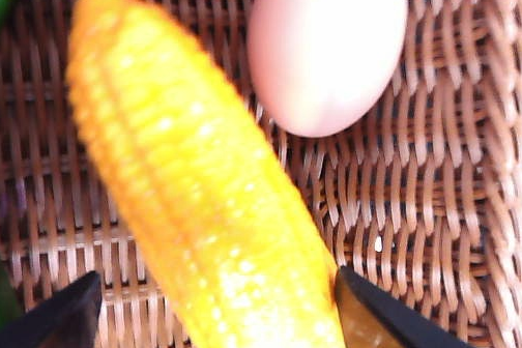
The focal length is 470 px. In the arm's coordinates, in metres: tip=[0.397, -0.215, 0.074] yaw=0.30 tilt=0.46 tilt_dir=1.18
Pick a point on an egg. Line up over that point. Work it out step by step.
Egg: pixel (327, 28)
Spot straight below the gripper: (222, 281)
Offset right in the image ≈ 0.029 m
Offset up in the image ≈ 0.067 m
Image right, in the arm's axes = (cos(yaw), sin(yaw)) = (cos(0.30), sin(0.30)) = (0.955, 0.296)
Image up, in the arm's axes = (-sin(yaw), cos(yaw)) = (-0.296, 0.955)
Move = offset right × image right + offset up × image up = 0.029 × (0.955, 0.296) + 0.067 × (-0.296, 0.955) = (0.008, 0.073) m
Target = tip + move = (0.397, -0.215) + (0.008, 0.073) = (0.405, -0.142) m
Distance to move = √(0.008² + 0.073²) = 0.073 m
Already lined up (within 0.02 m)? 0.073 ≥ 0.02, so no
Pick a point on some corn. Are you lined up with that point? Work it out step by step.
Corn: pixel (211, 231)
Spot straight below the gripper: (222, 281)
Offset right in the image ≈ -0.007 m
Offset up in the image ≈ 0.016 m
Image right, in the arm's axes = (cos(yaw), sin(yaw)) = (cos(0.30), sin(0.30)) = (0.955, 0.296)
Image up, in the arm's axes = (-sin(yaw), cos(yaw)) = (-0.296, 0.955)
Move = offset right × image right + offset up × image up = -0.007 × (0.955, 0.296) + 0.016 × (-0.296, 0.955) = (-0.011, 0.013) m
Target = tip + move = (0.397, -0.215) + (-0.011, 0.013) = (0.386, -0.202) m
Distance to move = √((-0.011)² + 0.013²) = 0.017 m
Lined up (within 0.02 m)? 0.017 < 0.02, so yes
